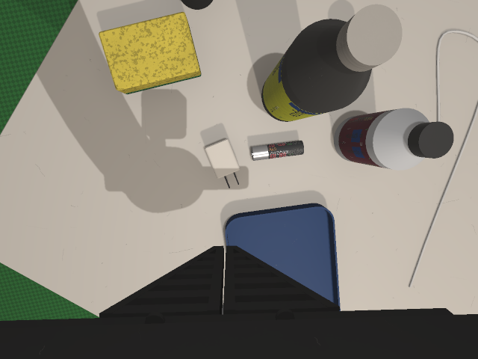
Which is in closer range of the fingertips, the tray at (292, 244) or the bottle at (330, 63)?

The bottle

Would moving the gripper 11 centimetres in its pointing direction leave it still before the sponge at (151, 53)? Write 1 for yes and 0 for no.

1

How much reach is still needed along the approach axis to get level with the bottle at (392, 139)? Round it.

Approx. 12 centimetres

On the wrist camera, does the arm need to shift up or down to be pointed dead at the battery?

Up

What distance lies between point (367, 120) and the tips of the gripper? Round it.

Approx. 23 centimetres

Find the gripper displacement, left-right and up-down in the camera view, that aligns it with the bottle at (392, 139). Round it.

15 centimetres right, 5 centimetres up

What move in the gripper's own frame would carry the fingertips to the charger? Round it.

1 centimetre left, 2 centimetres up, 20 centimetres forward

